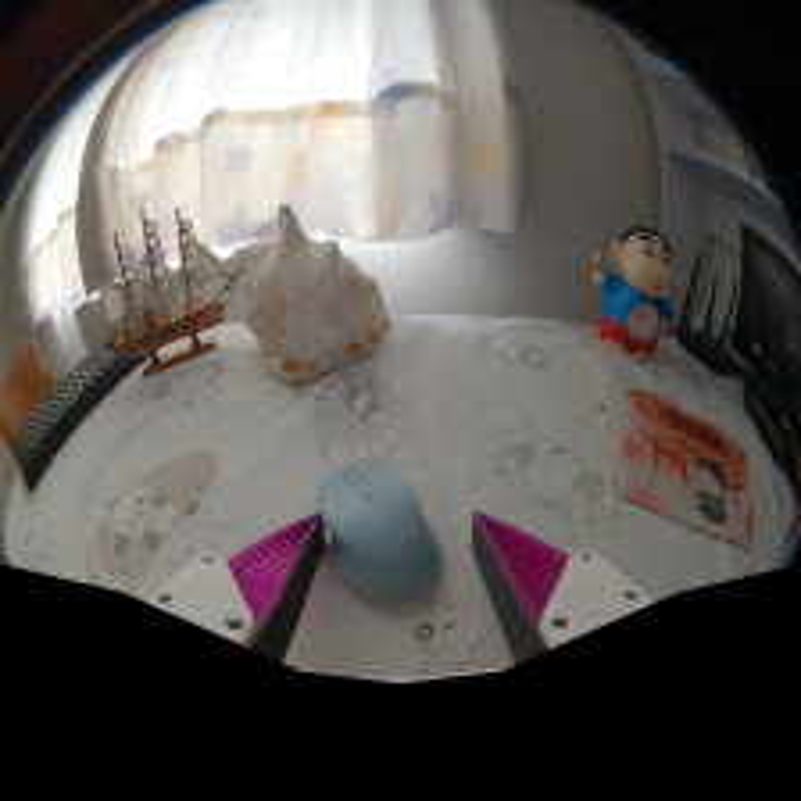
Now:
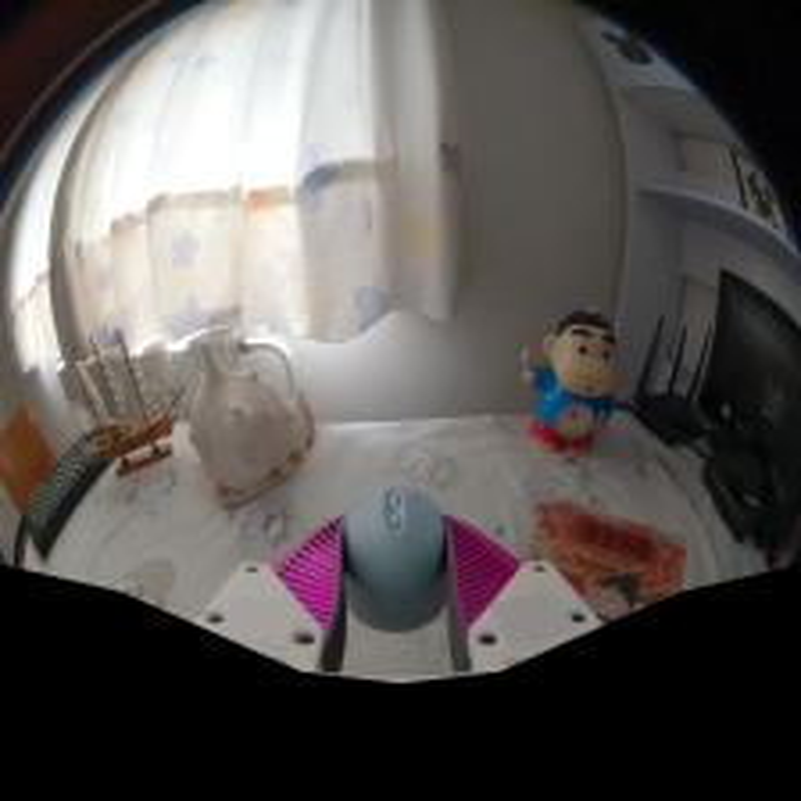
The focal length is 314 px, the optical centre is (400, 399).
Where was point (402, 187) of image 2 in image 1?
[465, 116]
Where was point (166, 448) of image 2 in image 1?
[209, 342]
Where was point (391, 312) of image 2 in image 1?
[452, 227]
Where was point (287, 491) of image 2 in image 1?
[369, 367]
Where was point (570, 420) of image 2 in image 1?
[638, 321]
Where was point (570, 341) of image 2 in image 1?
[636, 245]
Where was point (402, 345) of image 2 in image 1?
[462, 259]
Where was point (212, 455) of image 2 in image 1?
[282, 323]
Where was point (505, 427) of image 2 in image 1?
[577, 330]
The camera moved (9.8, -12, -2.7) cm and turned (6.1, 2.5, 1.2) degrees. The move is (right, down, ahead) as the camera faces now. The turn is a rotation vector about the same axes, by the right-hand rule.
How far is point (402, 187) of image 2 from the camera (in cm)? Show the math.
Same point in image 1: (465, 116)
Lens distortion: too large to triangulate
Estimated depth: about 51.0 cm
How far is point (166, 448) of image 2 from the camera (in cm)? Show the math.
Same point in image 1: (209, 342)
Lens distortion: too large to triangulate
Estimated depth: about 41.4 cm
